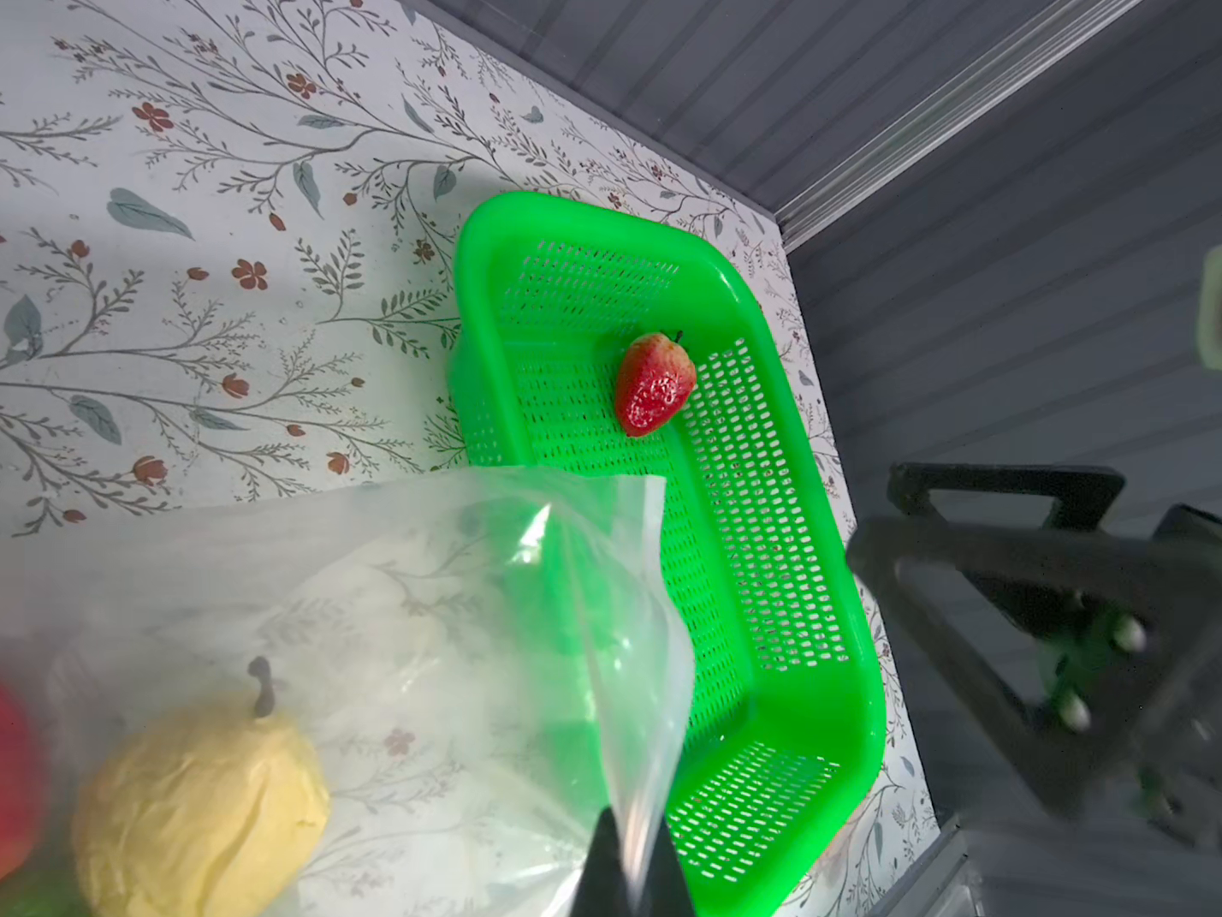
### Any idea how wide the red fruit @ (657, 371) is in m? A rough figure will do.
About 0.05 metres.

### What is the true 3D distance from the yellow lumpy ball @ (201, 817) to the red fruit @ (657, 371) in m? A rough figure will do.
About 0.35 metres.

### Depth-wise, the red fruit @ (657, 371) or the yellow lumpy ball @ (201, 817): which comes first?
The yellow lumpy ball.

